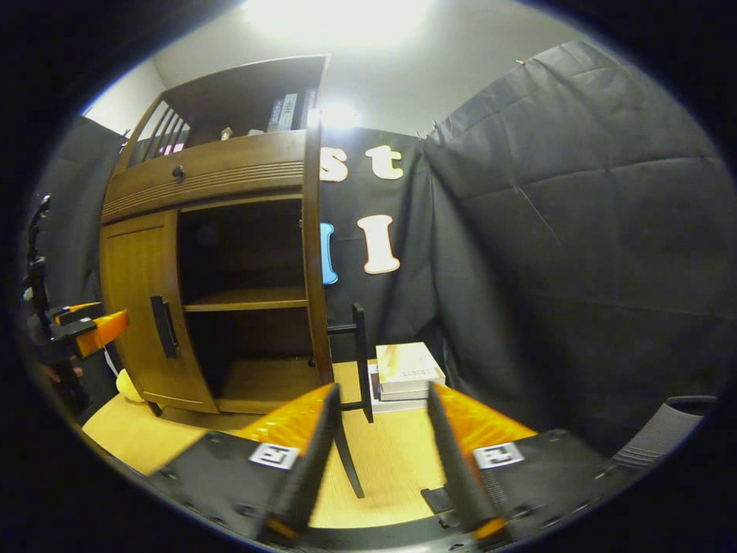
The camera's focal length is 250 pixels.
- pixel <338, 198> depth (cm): 117.8
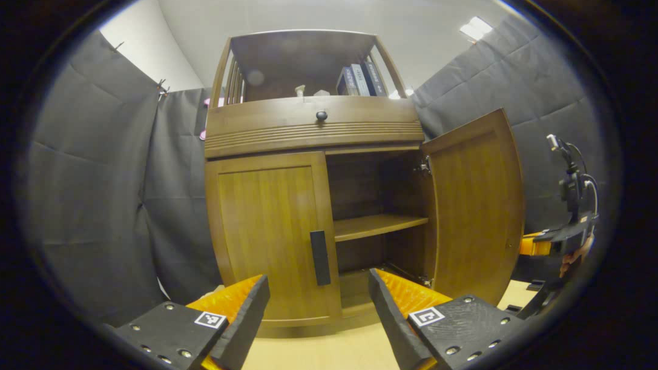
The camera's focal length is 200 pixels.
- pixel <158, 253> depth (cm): 66.1
